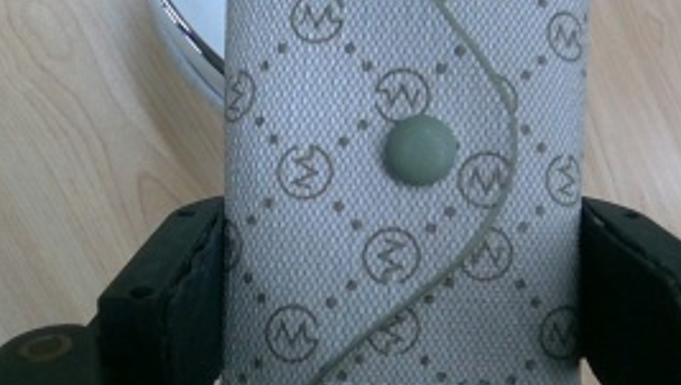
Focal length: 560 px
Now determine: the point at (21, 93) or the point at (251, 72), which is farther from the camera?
the point at (21, 93)
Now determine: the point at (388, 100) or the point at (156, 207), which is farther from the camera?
the point at (156, 207)
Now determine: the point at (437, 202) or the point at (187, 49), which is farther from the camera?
the point at (187, 49)
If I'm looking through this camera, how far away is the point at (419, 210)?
roughly 8.3 cm
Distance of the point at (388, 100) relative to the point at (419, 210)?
roughly 1.7 cm
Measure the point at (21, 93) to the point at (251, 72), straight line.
roughly 16.9 cm
